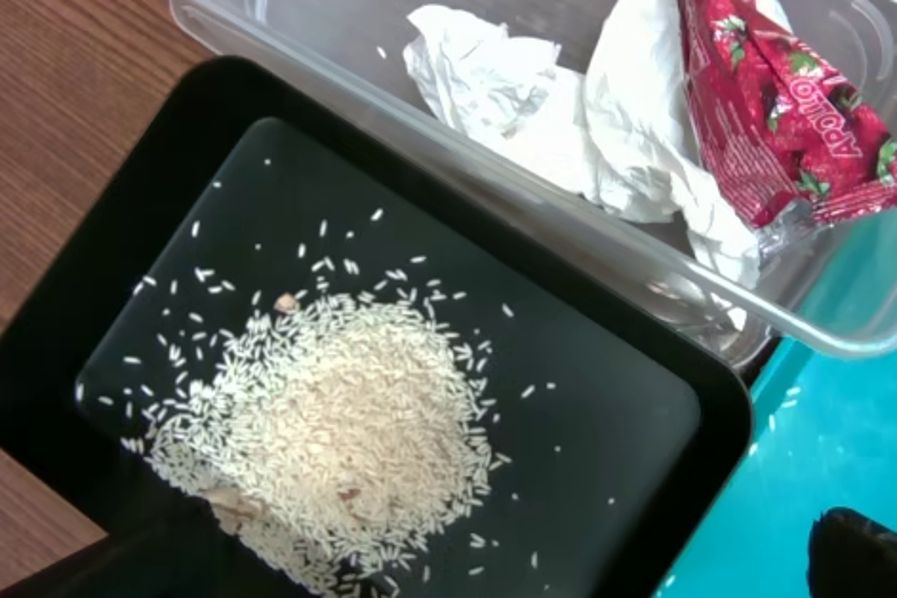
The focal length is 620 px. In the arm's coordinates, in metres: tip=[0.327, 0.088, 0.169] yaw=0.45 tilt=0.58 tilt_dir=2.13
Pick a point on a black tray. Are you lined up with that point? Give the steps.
Black tray: at (231, 103)
Going straight down, the gripper lands at: (543, 441)
Gap right in the image ≈ -0.140 m
Gap up in the image ≈ 0.149 m
Image right, in the arm's axes = (cos(yaw), sin(yaw)) = (cos(0.45), sin(0.45)) = (0.900, 0.435)
Image up, in the arm's axes = (-sin(yaw), cos(yaw)) = (-0.435, 0.900)
Move = gap right * image right + gap up * image up = -0.140 * (0.900, 0.435) + 0.149 * (-0.435, 0.900) = (-0.191, 0.073) m
Goal = tip + move = (0.327, 0.088) + (-0.191, 0.073) = (0.136, 0.161) m
Length of the move = sqrt((-0.191)^2 + 0.073^2) = 0.204 m
Lined up (within 0.02 m)? 0.204 >= 0.02, so no
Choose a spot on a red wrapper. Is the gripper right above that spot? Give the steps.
Red wrapper: at (797, 143)
Going straight down, the gripper lands at: (543, 441)
Gap right in the image ≈ 0.088 m
Gap up in the image ≈ 0.105 m
Image right, in the arm's axes = (cos(yaw), sin(yaw)) = (cos(0.45), sin(0.45)) = (0.900, 0.435)
Image up, in the arm's axes = (-sin(yaw), cos(yaw)) = (-0.435, 0.900)
Move = gap right * image right + gap up * image up = 0.088 * (0.900, 0.435) + 0.105 * (-0.435, 0.900) = (0.034, 0.133) m
Goal = tip + move = (0.327, 0.088) + (0.034, 0.133) = (0.361, 0.221) m
Length of the move = sqrt(0.034^2 + 0.133^2) = 0.137 m
Lined up (within 0.02 m)? 0.137 >= 0.02, so no
